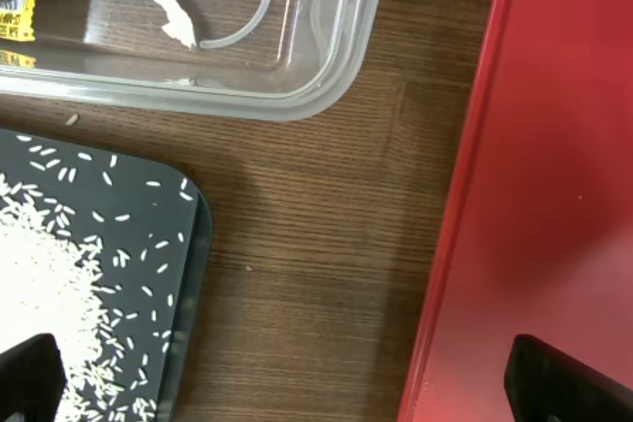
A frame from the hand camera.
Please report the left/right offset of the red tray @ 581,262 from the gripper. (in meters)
About 0.155 metres right, I think.

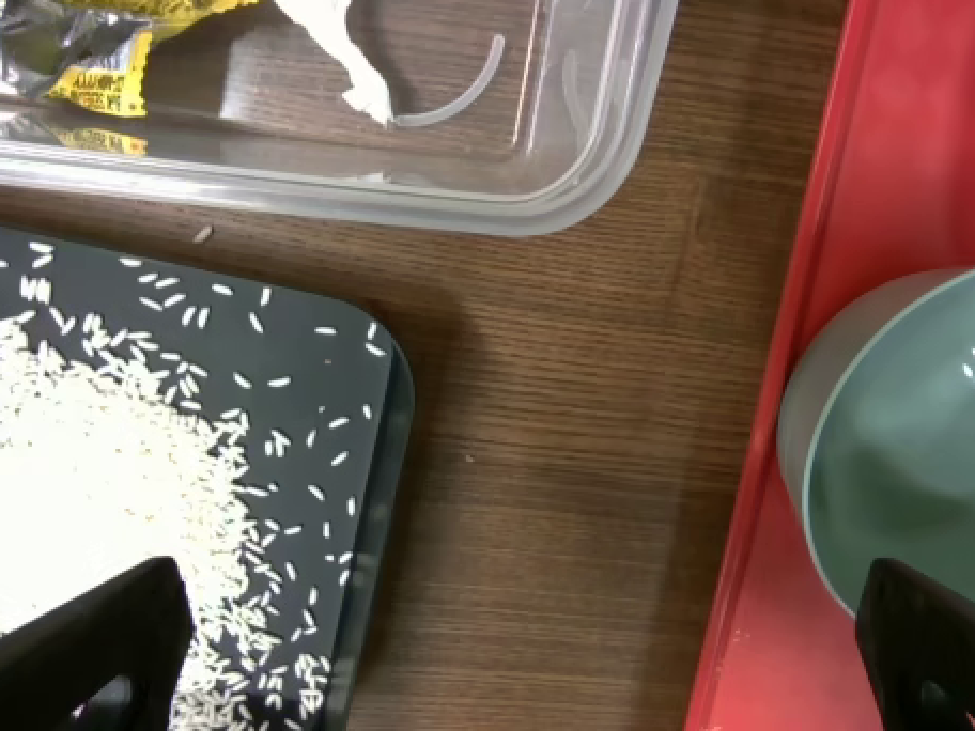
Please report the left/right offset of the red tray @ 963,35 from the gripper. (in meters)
About 0.130 metres right, I think.

